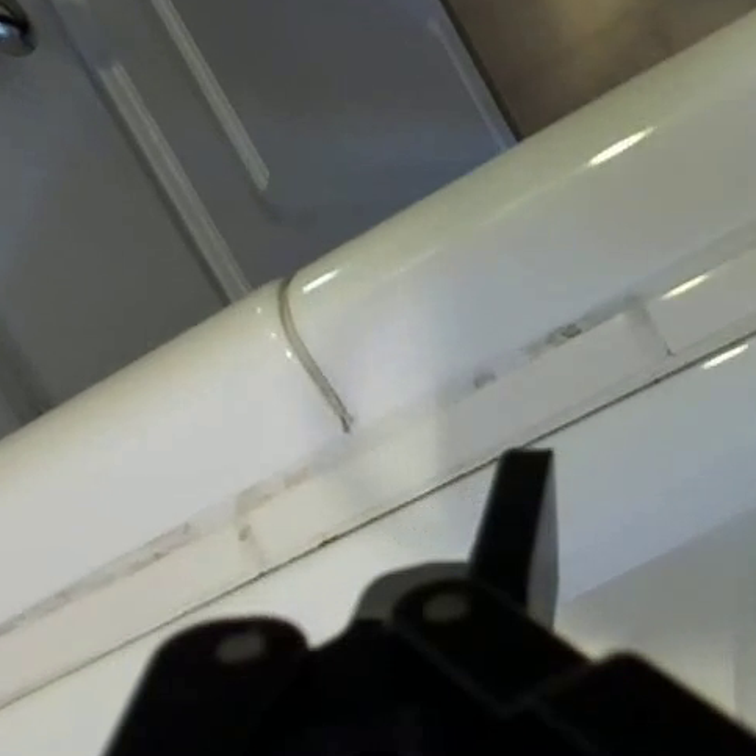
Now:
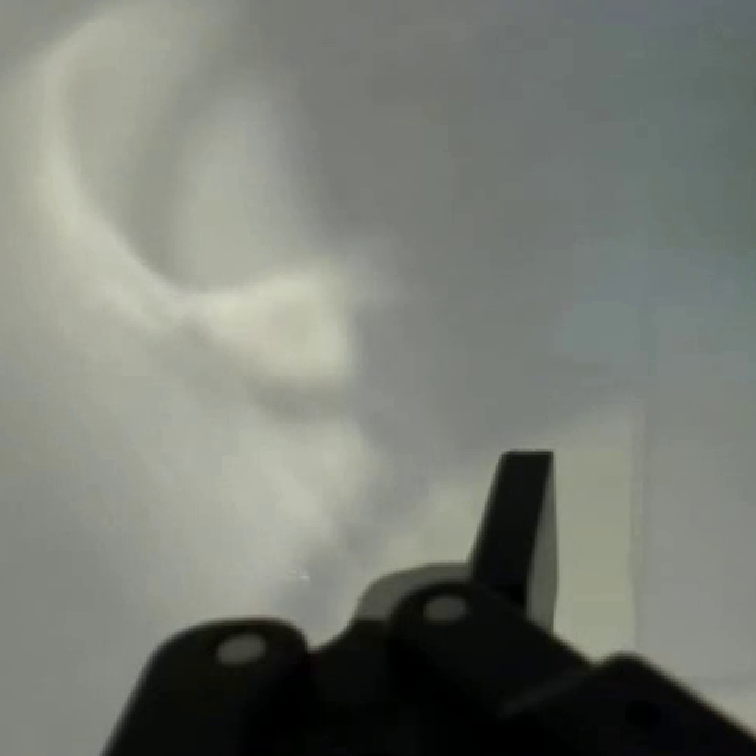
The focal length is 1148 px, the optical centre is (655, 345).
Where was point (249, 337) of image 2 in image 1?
hidden
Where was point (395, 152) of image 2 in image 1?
[631, 588]
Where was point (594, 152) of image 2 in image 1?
[720, 586]
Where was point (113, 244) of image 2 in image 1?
hidden
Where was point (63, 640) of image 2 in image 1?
out of view
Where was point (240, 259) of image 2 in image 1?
hidden
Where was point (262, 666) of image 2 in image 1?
on the gripper
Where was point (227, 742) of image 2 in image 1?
on the gripper
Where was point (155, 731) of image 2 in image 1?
on the gripper
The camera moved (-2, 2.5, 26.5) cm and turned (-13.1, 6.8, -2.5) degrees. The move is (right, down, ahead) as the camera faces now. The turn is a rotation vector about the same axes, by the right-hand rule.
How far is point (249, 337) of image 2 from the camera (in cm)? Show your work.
In image 1: hidden, so can't triangulate
Depth by eye ~ 22.8 cm
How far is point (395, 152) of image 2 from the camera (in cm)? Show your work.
In image 1: (631, 588)
Lens distortion: small
With the camera's turn undone = (631, 588) rotated by (13.1, -6.8, 2.5) degrees = (490, 319)
Shift in y = 319 - 152 = 167 px
Pixels from centre = 319 - 345 = -26 px
Depth = (focal length * move down - pixels from centre * move ahead) / shift = (1148 * 2.5 - (-26) * 26.5) / 167 = (2870 - (-689)) / 167 = 3559 / 167 = 21.3 cm
